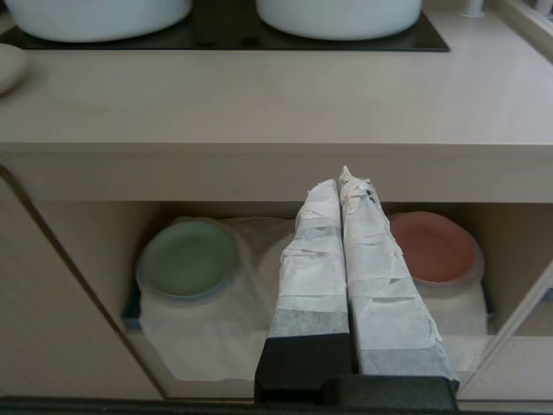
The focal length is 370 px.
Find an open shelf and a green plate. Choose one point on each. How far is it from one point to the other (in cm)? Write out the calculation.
Open shelf: at (520, 253), depth ≈ 69.6 cm
Green plate: at (189, 257), depth ≈ 82.5 cm
Difference in the image plane ≈ 66.4 cm
Depth difference = 82.5 - 69.6 = 12.9 cm
Total distance = √(difference in the image plane² + depth difference²) = √(66.4² + 12.9²) = 67.6 cm
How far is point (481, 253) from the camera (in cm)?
81.2
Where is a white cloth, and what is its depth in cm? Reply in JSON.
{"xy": [197, 334], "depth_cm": 76.5}
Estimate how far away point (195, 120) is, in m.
0.461
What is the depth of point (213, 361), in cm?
82.2
